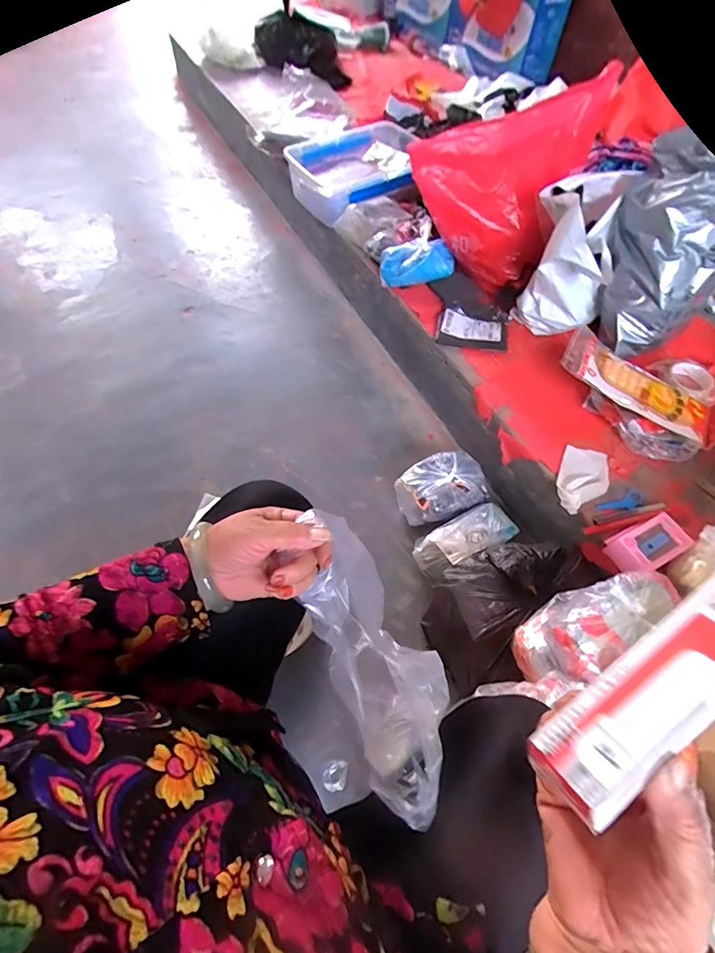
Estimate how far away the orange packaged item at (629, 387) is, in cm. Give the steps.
Endpoints: (567, 345), (714, 432)
True span ~ 32.9 cm
Span in the image = sqrt((714 - 567)**2 + (432 - 345)**2) = 171 px
Focal length ~ 450 px
Distance from the camera = focal length * true span / span in the image = 450 * 32.9 / 171 = 86.6 cm
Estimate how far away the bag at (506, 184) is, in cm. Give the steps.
Endpoints: (411, 160), (622, 72)
True span ~ 46.2 cm
Span in the image = sqrt((622 - 411)**2 + (160 - 72)**2) = 229 px
Distance from the camera = focal length * true span / span in the image = 450 * 46.2 / 229 = 90.8 cm
